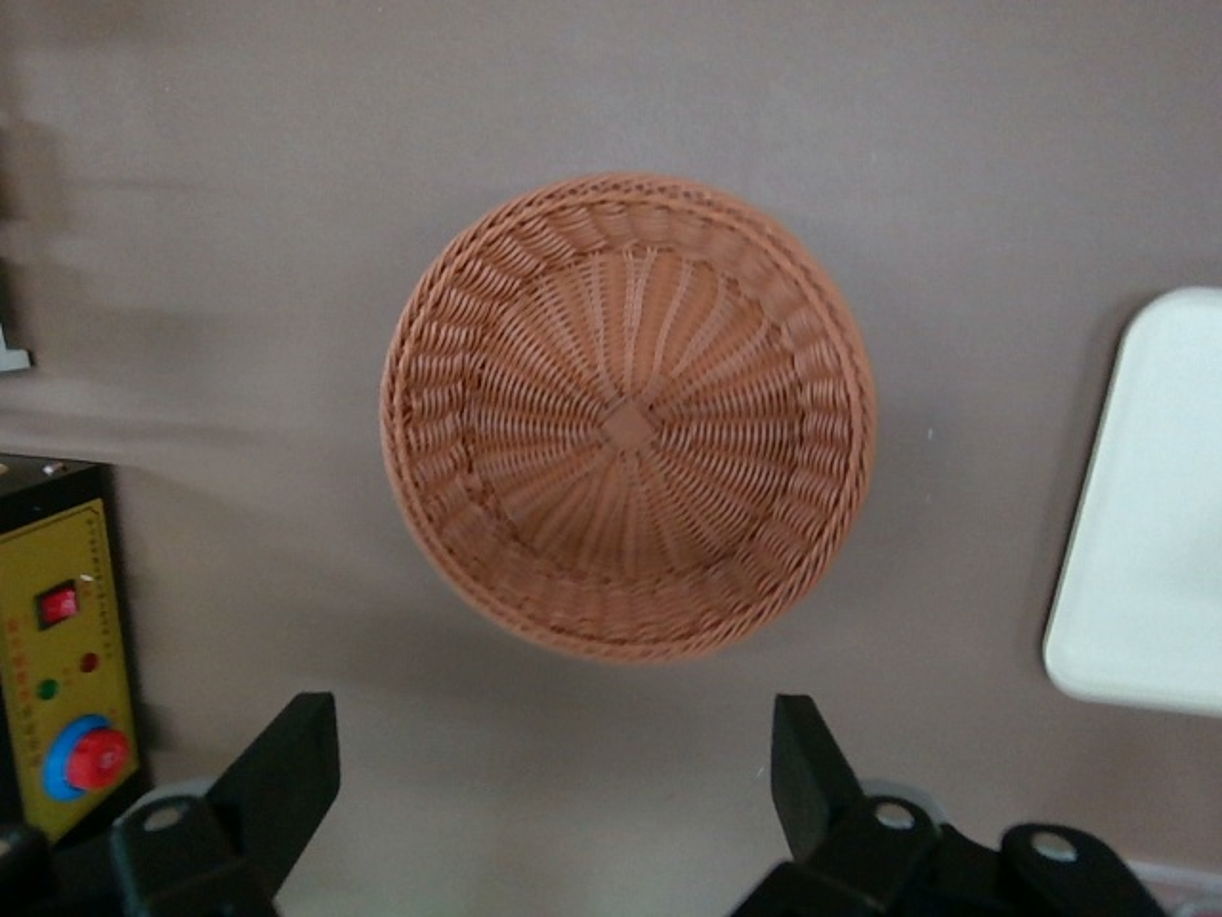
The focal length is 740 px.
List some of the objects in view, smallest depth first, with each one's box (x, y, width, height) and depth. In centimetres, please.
1. round wicker basket: [382, 174, 492, 487], 47.5 cm
2. white plastic tray: [1044, 288, 178, 426], 48.3 cm
3. yellow black control box: [0, 455, 147, 387], 51.7 cm

